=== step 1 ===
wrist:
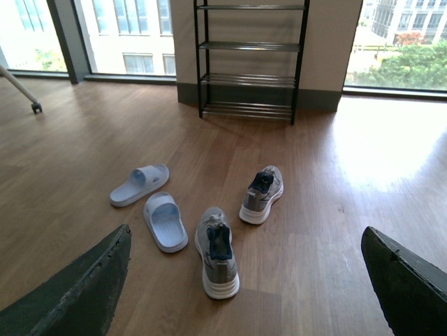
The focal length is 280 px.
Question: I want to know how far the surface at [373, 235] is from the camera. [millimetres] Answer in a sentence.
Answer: The camera is separated from the surface at [373, 235] by 93 mm.

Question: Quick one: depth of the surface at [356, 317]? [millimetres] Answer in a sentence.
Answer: Relative to the camera, the surface at [356, 317] sits at a depth of 588 mm.

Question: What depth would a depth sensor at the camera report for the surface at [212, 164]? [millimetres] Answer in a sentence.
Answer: The camera is separated from the surface at [212, 164] by 1113 mm.

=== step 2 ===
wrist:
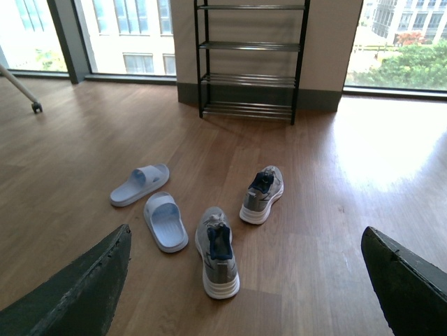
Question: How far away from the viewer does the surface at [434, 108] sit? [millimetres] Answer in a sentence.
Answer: The range from the camera to the surface at [434, 108] is 1633 mm.

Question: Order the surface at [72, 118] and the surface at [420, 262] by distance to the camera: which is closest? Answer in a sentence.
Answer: Comparing the surface at [72, 118] and the surface at [420, 262], the smaller distance from the camera belongs to the surface at [420, 262].

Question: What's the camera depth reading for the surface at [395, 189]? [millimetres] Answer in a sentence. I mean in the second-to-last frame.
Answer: Seen from the camera, the surface at [395, 189] lies at a depth of 964 mm.

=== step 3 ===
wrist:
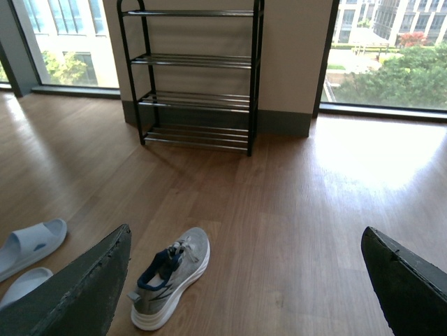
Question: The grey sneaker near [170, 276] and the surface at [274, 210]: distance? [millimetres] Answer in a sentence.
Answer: The distance separating the grey sneaker near [170, 276] and the surface at [274, 210] is roughly 404 mm.

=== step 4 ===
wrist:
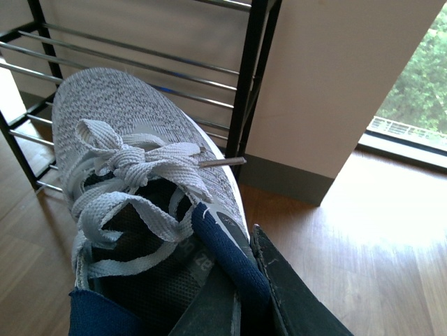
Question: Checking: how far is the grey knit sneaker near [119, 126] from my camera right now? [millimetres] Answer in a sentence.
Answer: Relative to the camera, the grey knit sneaker near [119, 126] sits at a depth of 159 mm.

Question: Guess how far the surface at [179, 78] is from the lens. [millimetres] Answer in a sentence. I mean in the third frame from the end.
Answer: The estimated depth of the surface at [179, 78] from the camera is 1667 mm.

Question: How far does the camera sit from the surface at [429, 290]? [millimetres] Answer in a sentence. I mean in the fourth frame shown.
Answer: From the lens, the surface at [429, 290] is about 667 mm away.

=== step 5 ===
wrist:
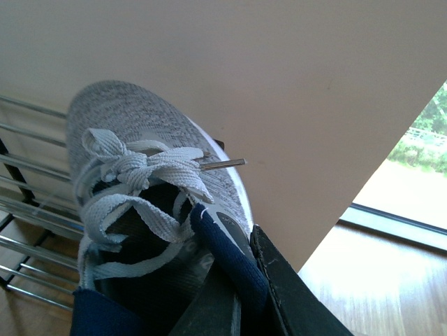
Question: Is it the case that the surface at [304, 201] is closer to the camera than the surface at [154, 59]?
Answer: no

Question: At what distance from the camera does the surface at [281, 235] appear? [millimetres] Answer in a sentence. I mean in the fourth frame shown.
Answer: The estimated depth of the surface at [281, 235] from the camera is 711 mm.

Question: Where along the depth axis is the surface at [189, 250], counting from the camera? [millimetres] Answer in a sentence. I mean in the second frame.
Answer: The distance between the lens and the surface at [189, 250] is 746 mm.

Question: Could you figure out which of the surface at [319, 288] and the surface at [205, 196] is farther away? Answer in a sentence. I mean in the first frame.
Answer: Between the surface at [319, 288] and the surface at [205, 196], the more distant from the lens is the surface at [205, 196].

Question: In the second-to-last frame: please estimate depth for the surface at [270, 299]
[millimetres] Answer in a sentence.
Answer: The z-distance from the camera to the surface at [270, 299] is 66 mm.

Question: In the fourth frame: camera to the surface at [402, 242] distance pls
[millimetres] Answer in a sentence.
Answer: In camera coordinates, the surface at [402, 242] has a depth of 758 mm.

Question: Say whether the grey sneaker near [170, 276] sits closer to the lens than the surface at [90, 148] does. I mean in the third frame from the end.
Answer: yes

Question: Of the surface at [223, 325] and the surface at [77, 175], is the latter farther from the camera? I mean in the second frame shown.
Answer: yes

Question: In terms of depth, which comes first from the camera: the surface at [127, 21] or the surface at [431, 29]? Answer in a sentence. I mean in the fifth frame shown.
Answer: Comparing the surface at [127, 21] and the surface at [431, 29], the smaller distance from the camera belongs to the surface at [431, 29].

